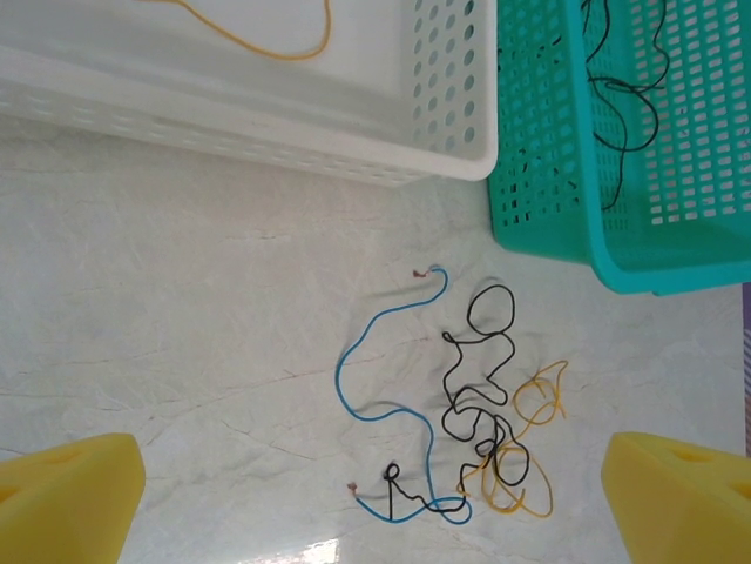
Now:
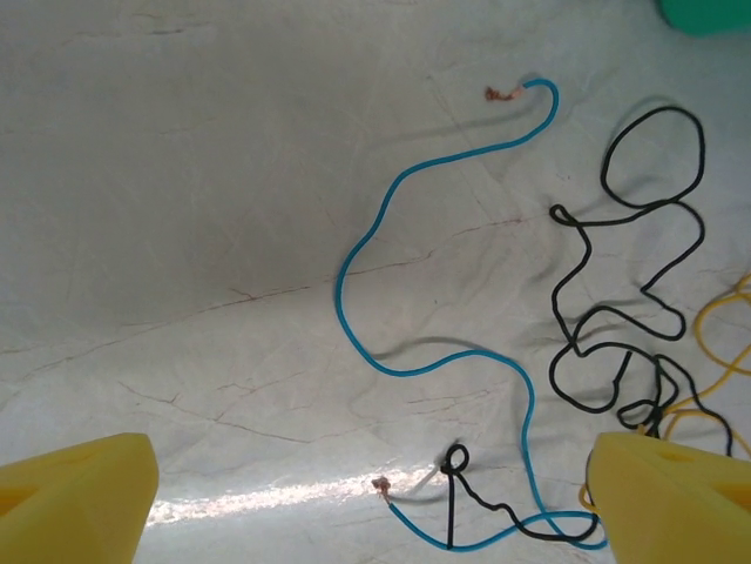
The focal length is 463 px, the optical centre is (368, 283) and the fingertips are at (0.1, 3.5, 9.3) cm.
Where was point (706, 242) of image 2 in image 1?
[516, 354]
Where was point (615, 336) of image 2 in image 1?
[474, 403]
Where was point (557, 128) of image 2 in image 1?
[446, 293]
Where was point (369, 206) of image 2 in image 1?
[356, 329]
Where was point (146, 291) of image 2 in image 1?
[242, 370]
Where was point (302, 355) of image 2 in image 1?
[316, 408]
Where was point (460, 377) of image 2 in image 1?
[395, 424]
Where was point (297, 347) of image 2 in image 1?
[314, 403]
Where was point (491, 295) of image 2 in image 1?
[412, 378]
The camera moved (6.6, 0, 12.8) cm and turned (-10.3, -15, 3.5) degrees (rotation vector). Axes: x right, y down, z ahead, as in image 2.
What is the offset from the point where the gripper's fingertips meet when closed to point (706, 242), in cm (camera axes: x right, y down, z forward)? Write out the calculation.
Match in image 1: (516, 354)
Lens distortion: too large to triangulate
Depth by eye ≈ 18.8 cm
Right of the camera ≈ 13.9 cm
Down from the camera ≈ -1.7 cm
From the fingertips = (right, down, depth) - fingertips = (13.9, -1.7, 18.8) - (0.1, 3.5, 9.3) = (13.8, -5.2, 9.5) cm
Would the fingertips close on that exact spot? no
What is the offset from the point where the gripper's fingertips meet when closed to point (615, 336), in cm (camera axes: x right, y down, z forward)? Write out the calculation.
Match in image 1: (474, 403)
Lens distortion: small, but the point shifts too little to triangulate reliably
Depth by eye ≈ 18.0 cm
Right of the camera = (x - centre x) × depth / focal length = (615 - 368) × 18.0 / 463 = 9.6 cm
Down from the camera = (y - centre y) × depth / focal length = (336 - 283) × 18.0 / 463 = 2.1 cm
From the fingertips = (right, down, depth) - fingertips = (9.6, 2.1, 18.0) - (0.1, 3.5, 9.3) = (9.5, -1.4, 8.7) cm
Would the fingertips close on that exact spot? no
